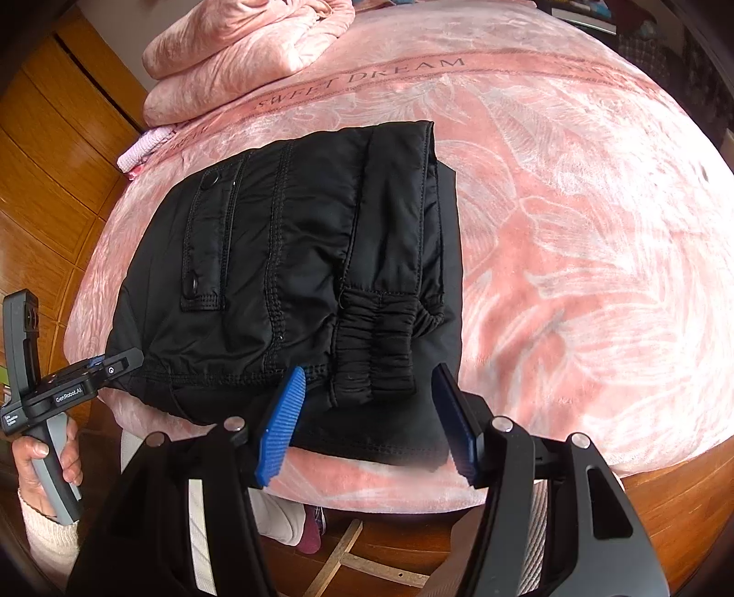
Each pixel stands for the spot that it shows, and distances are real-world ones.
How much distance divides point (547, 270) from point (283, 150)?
0.657 ft

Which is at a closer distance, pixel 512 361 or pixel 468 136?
pixel 512 361

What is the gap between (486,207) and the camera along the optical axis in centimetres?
20.4

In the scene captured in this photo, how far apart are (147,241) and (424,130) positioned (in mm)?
259

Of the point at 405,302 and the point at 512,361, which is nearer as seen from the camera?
the point at 405,302

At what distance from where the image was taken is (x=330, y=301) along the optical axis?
139 millimetres

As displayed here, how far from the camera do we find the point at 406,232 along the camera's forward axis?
133mm

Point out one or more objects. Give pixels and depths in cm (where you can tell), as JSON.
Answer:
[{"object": "pants", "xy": [293, 275], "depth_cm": 14.2}, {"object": "elastic cuff", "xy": [376, 348], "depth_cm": 13.2}, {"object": "wooden wardrobe", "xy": [41, 160]}, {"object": "folded pink blanket", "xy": [247, 41]}]

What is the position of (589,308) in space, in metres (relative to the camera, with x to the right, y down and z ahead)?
(0.149, 0.005, 0.148)

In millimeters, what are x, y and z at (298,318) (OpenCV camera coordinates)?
(-36, 8, 140)

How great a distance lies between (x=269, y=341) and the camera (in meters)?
0.141

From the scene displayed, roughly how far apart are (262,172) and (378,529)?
2.294 feet

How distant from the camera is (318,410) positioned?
0.133m

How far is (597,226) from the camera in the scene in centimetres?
16.6

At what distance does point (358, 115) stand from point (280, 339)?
316mm

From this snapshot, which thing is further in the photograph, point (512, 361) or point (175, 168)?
point (175, 168)

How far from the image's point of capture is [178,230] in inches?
7.25

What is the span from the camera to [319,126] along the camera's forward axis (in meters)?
0.330
